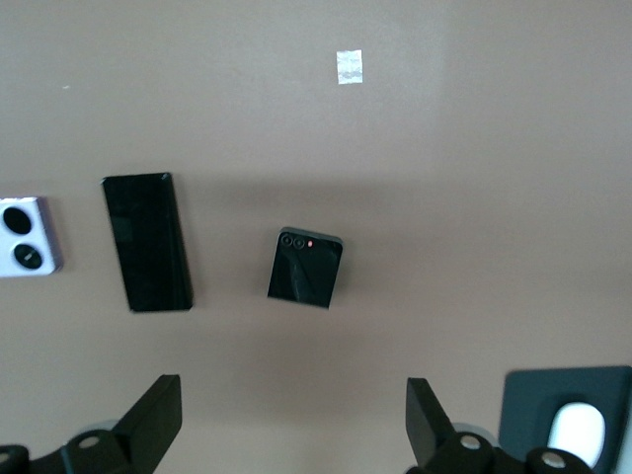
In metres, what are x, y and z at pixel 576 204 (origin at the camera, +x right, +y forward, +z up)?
(0.280, 0.414, 0.040)

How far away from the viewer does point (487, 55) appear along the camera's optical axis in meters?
0.368

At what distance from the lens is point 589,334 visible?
462 millimetres

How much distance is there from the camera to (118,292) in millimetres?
443

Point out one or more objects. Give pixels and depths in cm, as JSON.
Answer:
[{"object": "long slim black slab", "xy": [146, 242], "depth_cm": 41.2}, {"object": "white mouse", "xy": [576, 434], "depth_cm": 49.1}, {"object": "small squarish black phone", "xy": [304, 268], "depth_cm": 42.2}]

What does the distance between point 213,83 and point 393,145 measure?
190mm

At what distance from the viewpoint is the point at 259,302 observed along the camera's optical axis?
447 mm

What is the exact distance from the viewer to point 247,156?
39.7 cm

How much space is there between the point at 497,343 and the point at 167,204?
1.362ft

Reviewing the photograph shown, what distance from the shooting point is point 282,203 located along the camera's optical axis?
1.354 feet

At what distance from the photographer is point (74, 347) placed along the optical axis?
462mm

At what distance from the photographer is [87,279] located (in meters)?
0.438

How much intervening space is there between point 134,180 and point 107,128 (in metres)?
0.059

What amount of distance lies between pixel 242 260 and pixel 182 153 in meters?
0.130

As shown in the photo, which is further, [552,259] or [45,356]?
[45,356]

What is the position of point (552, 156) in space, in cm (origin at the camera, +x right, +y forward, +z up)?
(24.5, 39.8, 8.9)

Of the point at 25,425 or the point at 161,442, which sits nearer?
the point at 161,442

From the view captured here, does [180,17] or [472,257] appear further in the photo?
[472,257]
